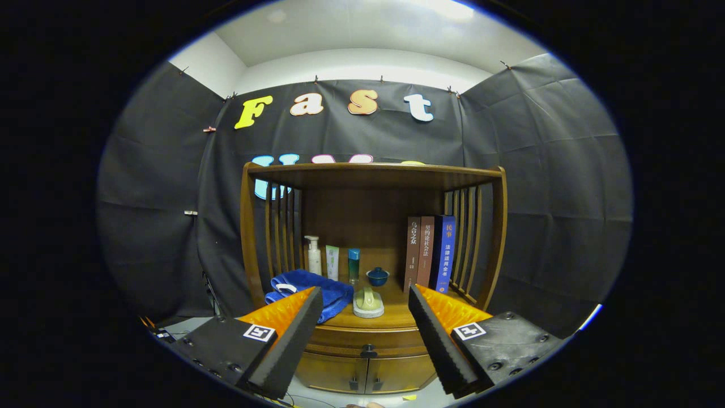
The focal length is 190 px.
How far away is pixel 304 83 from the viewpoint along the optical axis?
3.642 feet

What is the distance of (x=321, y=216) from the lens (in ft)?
2.251

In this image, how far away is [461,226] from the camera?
0.510 metres

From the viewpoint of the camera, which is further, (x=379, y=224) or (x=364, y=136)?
(x=364, y=136)

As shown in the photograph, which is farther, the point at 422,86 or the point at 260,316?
the point at 422,86

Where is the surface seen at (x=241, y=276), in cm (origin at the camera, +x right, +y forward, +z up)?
(-89.6, 102.7, -53.1)

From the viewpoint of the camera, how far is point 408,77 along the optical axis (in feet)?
3.752

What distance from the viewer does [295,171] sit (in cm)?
35.4

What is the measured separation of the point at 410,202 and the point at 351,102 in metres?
0.979

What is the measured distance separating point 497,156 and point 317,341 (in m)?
1.249

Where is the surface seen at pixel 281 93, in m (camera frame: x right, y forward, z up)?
(-0.687, 1.082, 1.088)

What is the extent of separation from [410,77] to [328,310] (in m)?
1.808

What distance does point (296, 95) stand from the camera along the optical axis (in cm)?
109.1

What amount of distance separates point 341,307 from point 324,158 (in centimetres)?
92.9

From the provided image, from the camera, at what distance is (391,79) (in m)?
1.140

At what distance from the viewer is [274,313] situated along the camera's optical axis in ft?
0.287

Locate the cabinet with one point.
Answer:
[374,175]

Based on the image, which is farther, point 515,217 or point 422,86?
point 422,86
